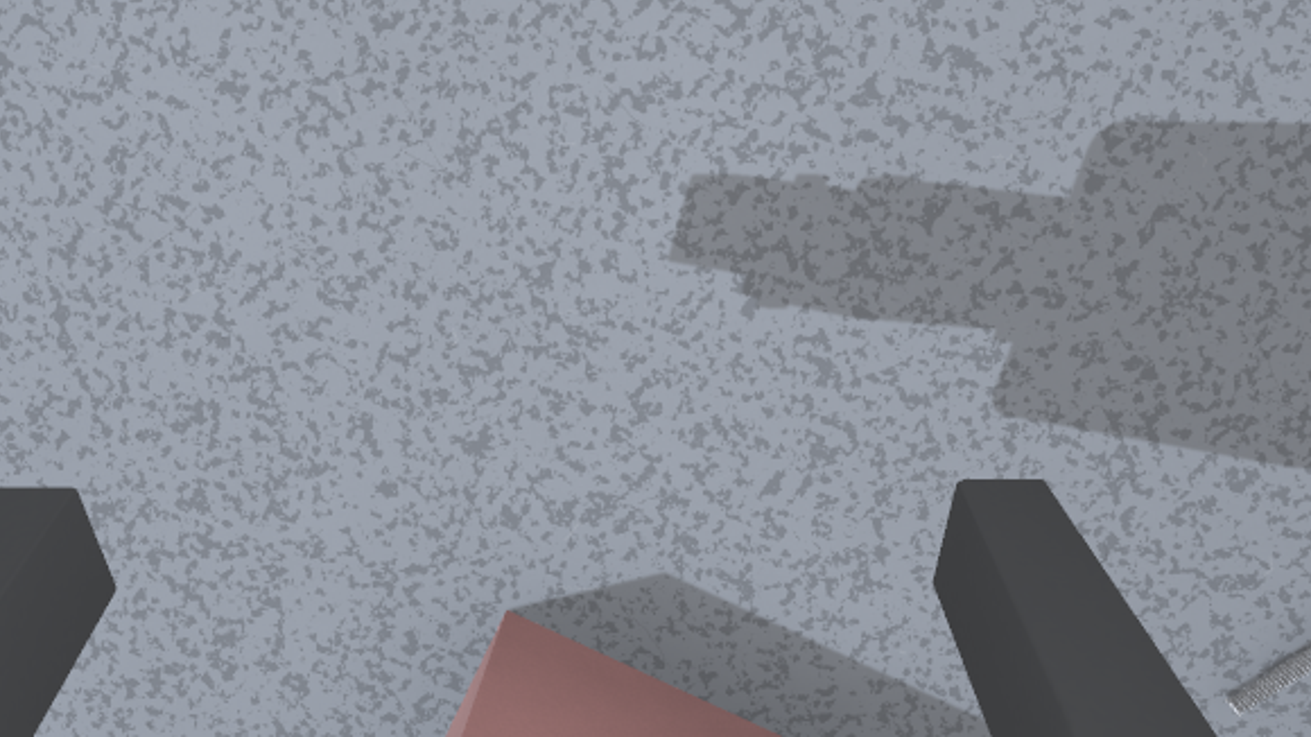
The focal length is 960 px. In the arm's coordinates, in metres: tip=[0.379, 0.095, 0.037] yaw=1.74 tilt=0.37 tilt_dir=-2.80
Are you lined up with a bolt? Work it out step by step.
Bolt: at (1282, 677)
Spot straight below the gripper: (593, 346)
Offset right in the picture ≈ 0.140 m
Offset up in the picture ≈ -0.067 m
Picture right, in the arm's axes = (cos(yaw), sin(yaw)) = (cos(1.74), sin(1.74)) = (-0.168, 0.986)
Picture up, in the arm's axes = (-sin(yaw), cos(yaw)) = (-0.986, -0.168)
Move = offset right · picture right + offset up · picture up = 0.140 · (-0.168, 0.986) + (-0.067) · (-0.986, -0.168) = (0.043, 0.149) m
Goal = tip + move = (0.379, 0.095) + (0.043, 0.149) = (0.422, 0.244) m
Length of the move = √(0.043² + 0.149²) = 0.155 m
Lined up (within 0.02 m)? 0.155 ≥ 0.02, so no
